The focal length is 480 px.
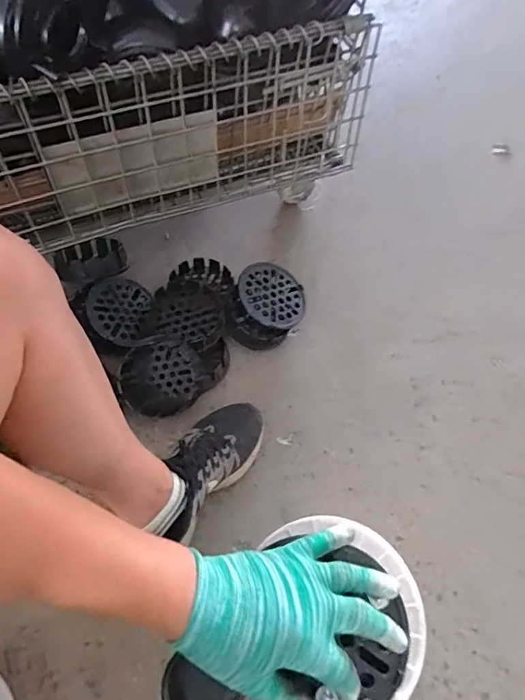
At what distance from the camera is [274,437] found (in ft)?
2.60

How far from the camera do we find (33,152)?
0.62m

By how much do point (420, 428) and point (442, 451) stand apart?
0.168 ft

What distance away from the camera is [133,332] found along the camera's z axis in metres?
0.81

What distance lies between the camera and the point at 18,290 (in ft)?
1.22

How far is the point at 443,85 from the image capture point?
1242 mm

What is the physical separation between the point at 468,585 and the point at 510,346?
0.42m

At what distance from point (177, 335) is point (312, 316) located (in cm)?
25.4

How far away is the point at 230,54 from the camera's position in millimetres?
626

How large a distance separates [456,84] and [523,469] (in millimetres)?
1034

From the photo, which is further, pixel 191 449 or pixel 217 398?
pixel 217 398

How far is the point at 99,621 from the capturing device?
647mm

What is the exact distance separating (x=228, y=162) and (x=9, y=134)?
31.5 cm

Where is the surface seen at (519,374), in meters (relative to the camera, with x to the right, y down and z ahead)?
(0.461, 0.045, 0.854)

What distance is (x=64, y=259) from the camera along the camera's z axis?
2.839 ft

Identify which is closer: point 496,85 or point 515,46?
point 496,85

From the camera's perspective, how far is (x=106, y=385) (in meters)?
0.49

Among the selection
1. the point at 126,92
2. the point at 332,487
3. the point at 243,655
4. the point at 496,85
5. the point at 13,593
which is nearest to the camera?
the point at 13,593

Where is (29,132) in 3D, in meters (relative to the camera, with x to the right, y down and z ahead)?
(-0.291, -0.271, 0.595)

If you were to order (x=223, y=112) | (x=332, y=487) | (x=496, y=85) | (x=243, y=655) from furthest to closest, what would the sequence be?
(x=496, y=85)
(x=332, y=487)
(x=223, y=112)
(x=243, y=655)

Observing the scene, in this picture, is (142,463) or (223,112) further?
(223,112)

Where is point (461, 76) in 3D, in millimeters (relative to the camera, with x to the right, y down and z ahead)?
(550, -758, 1319)

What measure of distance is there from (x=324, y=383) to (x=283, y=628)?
0.53m
